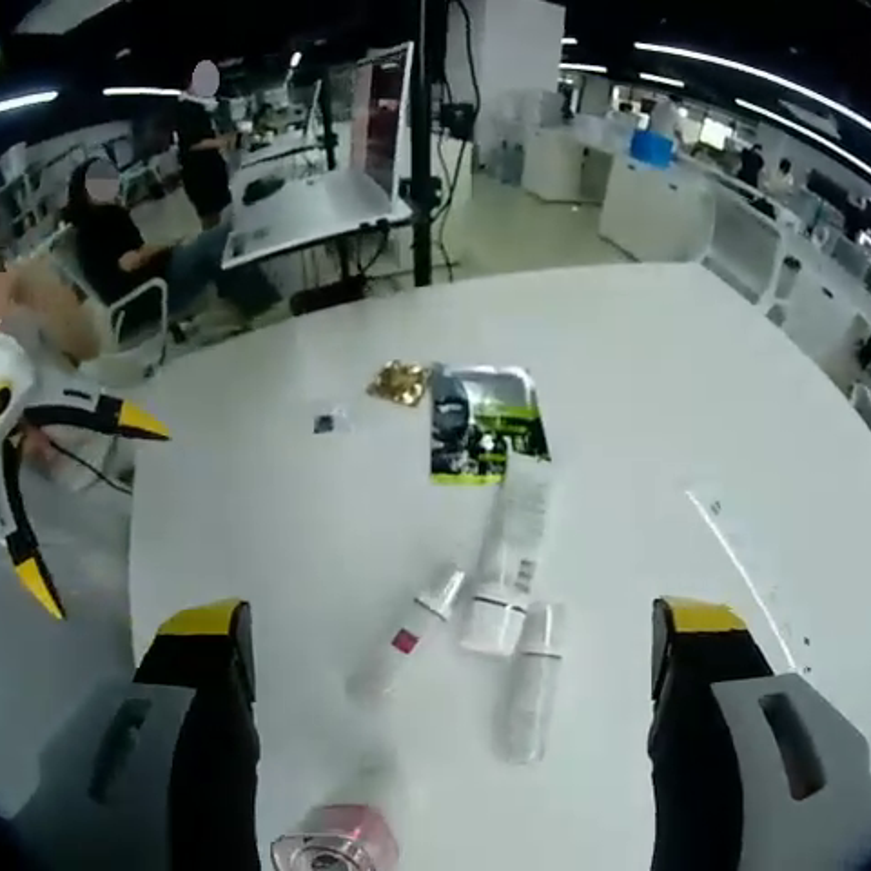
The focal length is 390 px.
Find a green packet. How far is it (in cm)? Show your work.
Position in the image: (485, 407)
Edge pixels: (432, 424), (541, 424)
Size in the image = 541 - 432 = 109 px
Actual size ~ 11.4 cm
Depth = focal length * actual size / size in the image = 390 * 11.4 / 109 = 40.8 cm
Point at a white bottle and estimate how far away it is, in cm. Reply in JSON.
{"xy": [429, 612], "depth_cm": 25.2}
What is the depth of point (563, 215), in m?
2.83
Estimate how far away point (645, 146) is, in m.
1.84
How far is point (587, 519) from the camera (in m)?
0.33
